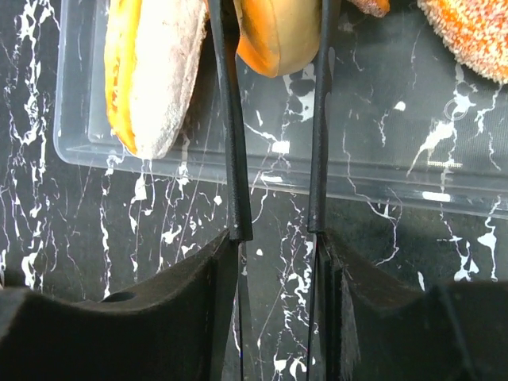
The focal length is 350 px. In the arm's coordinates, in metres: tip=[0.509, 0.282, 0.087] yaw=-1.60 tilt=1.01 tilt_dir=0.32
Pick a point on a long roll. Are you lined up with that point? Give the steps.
Long roll: at (153, 71)
Going straight down, the gripper lands at: (332, 226)
Error right in the image ≈ -0.086 m
Error up in the image ≈ 0.091 m
Image right, in the arm's axes = (cos(yaw), sin(yaw)) = (cos(-1.60), sin(-1.60)) = (-0.029, -1.000)
Image up, in the arm's axes = (-sin(yaw), cos(yaw)) = (1.000, -0.029)
Move = error right × image right + error up × image up = -0.086 × (-0.029, -1.000) + 0.091 × (1.000, -0.029) = (0.093, 0.083) m
Goal = tip + move = (0.509, 0.282) + (0.093, 0.083) = (0.602, 0.365) m
Distance to move = √(0.093² + 0.083²) = 0.125 m
Lined up (within 0.02 m)? 0.125 ≥ 0.02, so no
